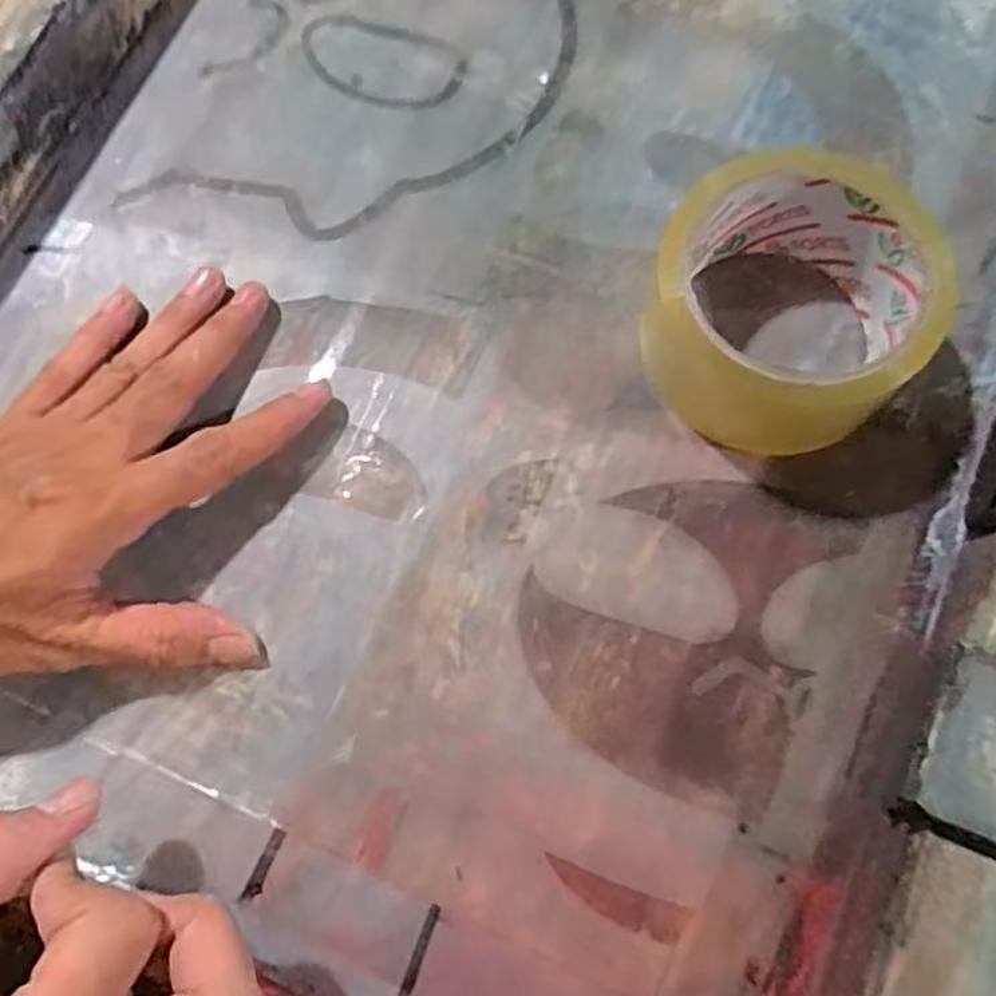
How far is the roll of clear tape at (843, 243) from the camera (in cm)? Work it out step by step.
Edge pixels: (645, 302), (957, 300)
Real size ~ 11.3 cm
Apparent size = sqrt((957 - 645)**2 + (302 - 300)**2) = 312 px
Focal length ~ 830 px
Depth = focal length * real size / apparent size = 830 * 11.3 / 312 = 30.1 cm
